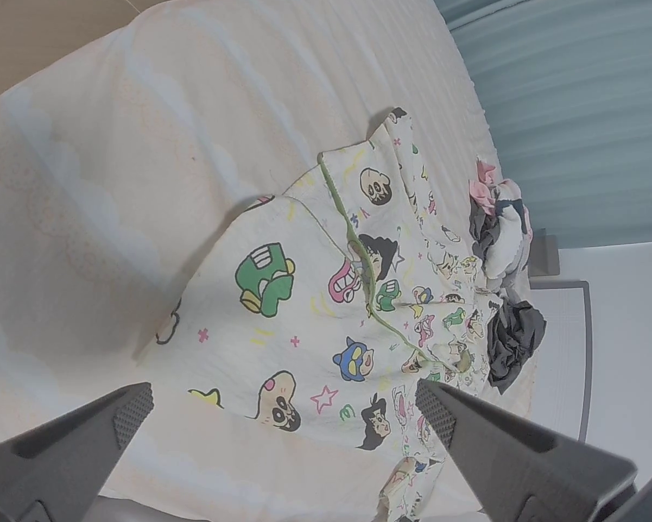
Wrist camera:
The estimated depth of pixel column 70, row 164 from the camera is 9.6 centimeters.
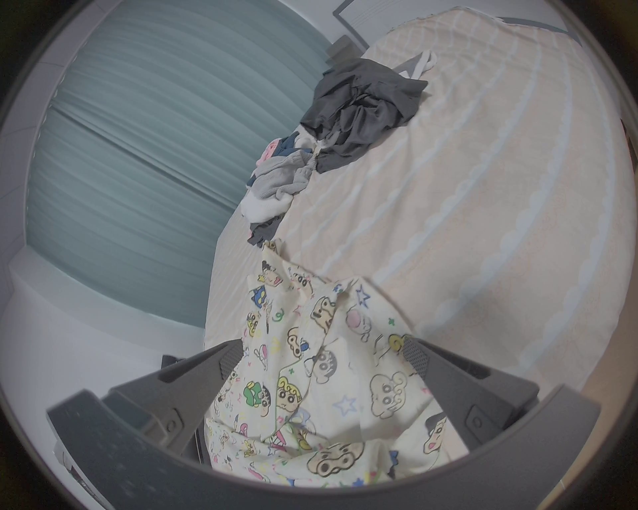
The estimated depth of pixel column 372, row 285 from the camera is 19.3 centimeters.
